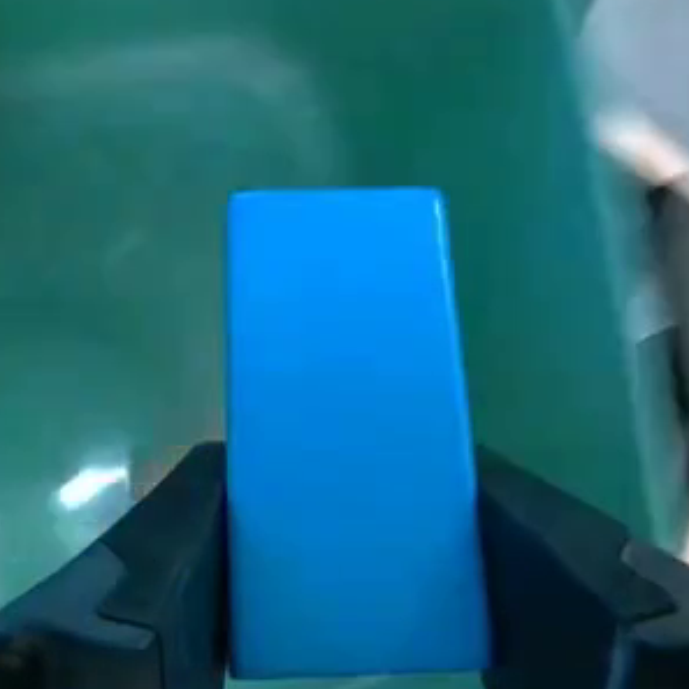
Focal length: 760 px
### Give the depth of the blue block near 353,544 relative to the camera.
A) 144 millimeters
B) 85 millimeters
B)

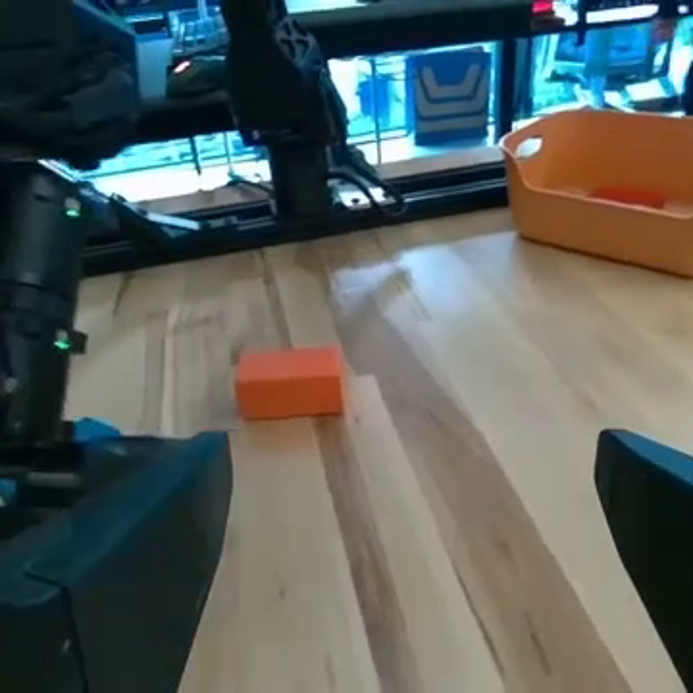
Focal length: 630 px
### Give the depth of the orange block near 287,382 relative to the camera.
A) 716 millimeters
B) 353 millimeters
C) 1451 millimeters
B)

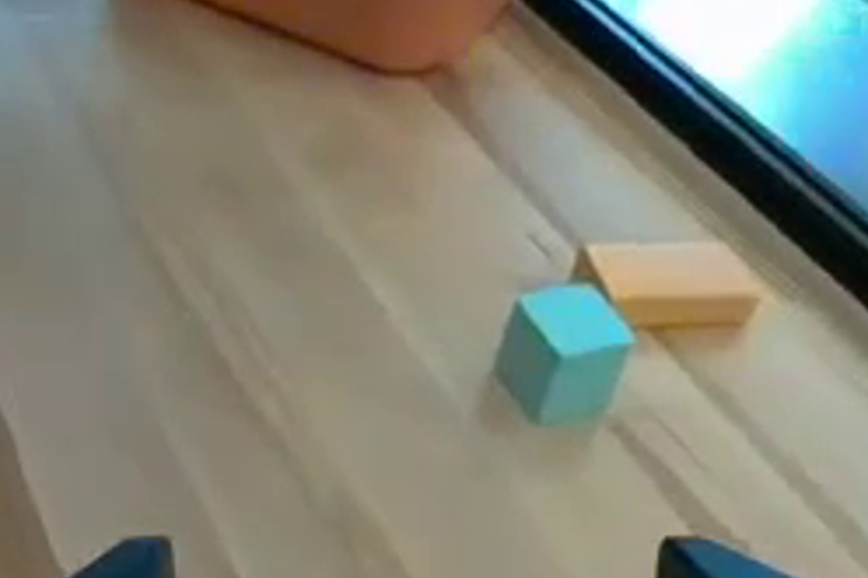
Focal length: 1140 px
### Give the depth of the teal cube near 568,338 relative to the camera.
A) 353 millimeters
B) 593 millimeters
A)

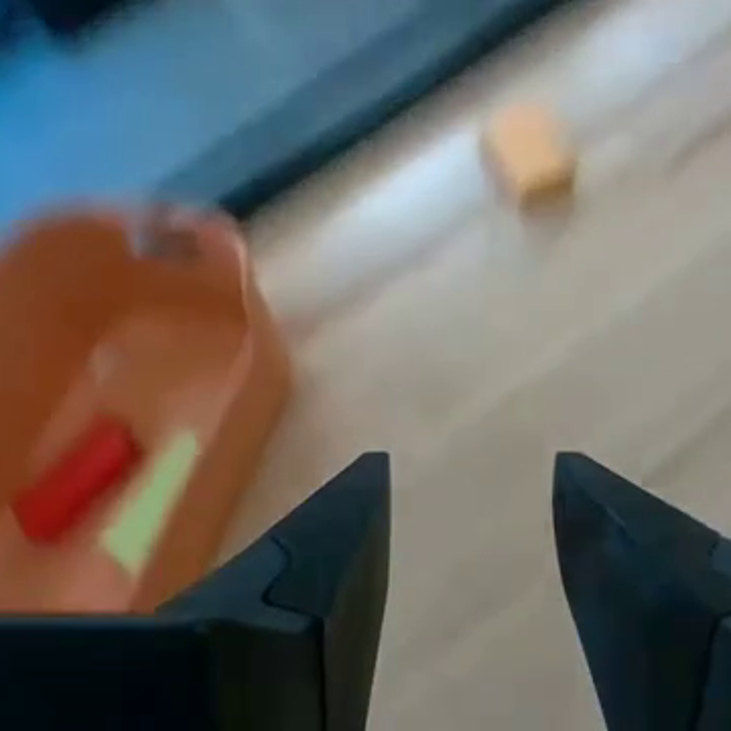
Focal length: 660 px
### Give the depth of the red block near 92,468 relative to the camera.
A) 86 millimeters
B) 164 millimeters
C) 594 millimeters
D) 312 millimeters
D)

